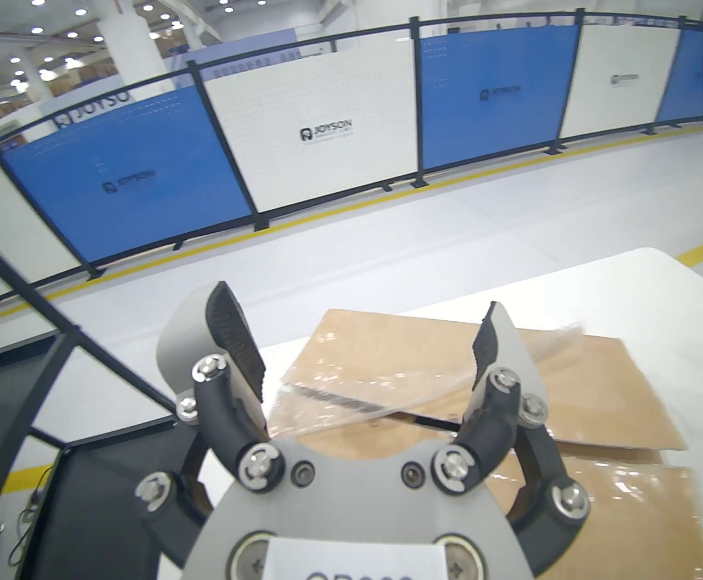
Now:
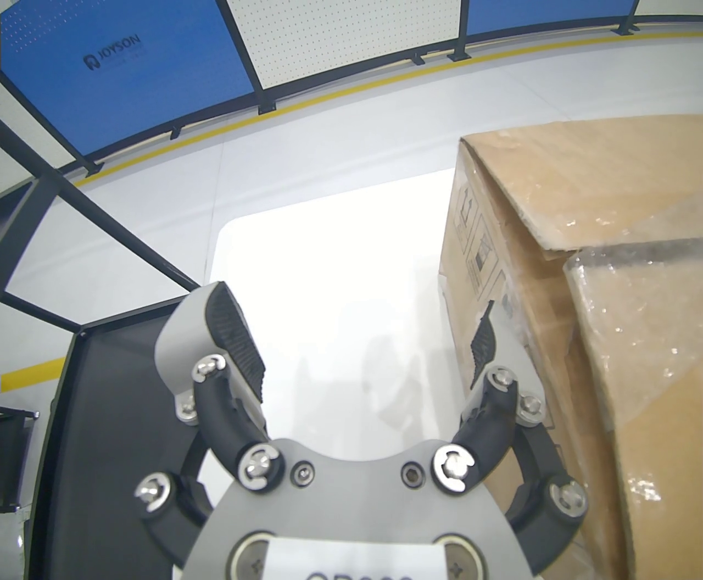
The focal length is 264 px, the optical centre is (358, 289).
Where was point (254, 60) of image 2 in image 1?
[251, 188]
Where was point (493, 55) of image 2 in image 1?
[446, 181]
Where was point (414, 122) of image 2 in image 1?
[384, 238]
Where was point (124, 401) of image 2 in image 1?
[100, 525]
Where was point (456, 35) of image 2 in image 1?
[415, 169]
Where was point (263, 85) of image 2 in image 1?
[259, 209]
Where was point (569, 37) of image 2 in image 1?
[509, 159]
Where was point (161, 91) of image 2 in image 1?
[170, 213]
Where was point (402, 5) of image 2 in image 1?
[370, 151]
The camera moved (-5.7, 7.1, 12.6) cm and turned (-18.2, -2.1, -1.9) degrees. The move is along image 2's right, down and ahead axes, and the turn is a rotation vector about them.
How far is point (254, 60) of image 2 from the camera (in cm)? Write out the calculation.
Same point in image 1: (251, 188)
Lens distortion: too large to triangulate
Depth ≈ 167.4 cm
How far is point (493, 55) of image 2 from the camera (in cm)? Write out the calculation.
Same point in image 1: (446, 181)
Lens distortion: too large to triangulate
Depth ≈ 182.2 cm
